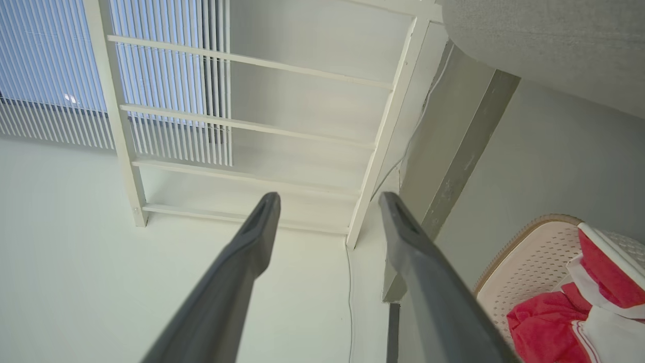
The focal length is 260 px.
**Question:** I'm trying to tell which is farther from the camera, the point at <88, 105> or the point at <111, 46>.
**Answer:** The point at <88, 105>

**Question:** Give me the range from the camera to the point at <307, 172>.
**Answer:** Roughly 1.138 m

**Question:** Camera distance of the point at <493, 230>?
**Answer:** Roughly 0.617 m

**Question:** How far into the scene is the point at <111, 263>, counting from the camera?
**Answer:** Roughly 0.976 m

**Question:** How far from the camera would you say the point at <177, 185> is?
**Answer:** Roughly 1.037 m

